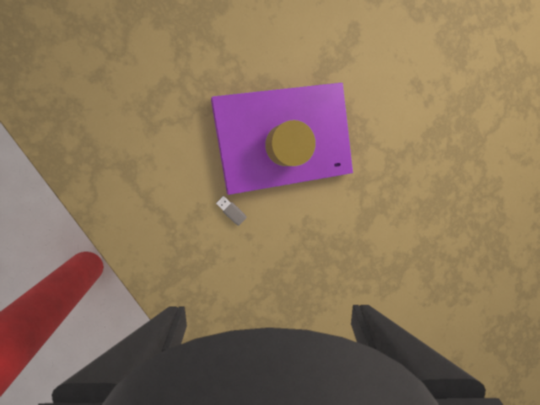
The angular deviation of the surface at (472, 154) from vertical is 90 deg.
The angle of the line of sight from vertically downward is 15 deg.
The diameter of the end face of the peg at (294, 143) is 5 cm.
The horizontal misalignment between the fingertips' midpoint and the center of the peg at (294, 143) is 11 cm.
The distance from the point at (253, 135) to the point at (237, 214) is 9 cm.
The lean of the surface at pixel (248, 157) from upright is 90 deg.
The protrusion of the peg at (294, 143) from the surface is 3 cm.
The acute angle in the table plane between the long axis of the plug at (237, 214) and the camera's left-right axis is 45 deg.
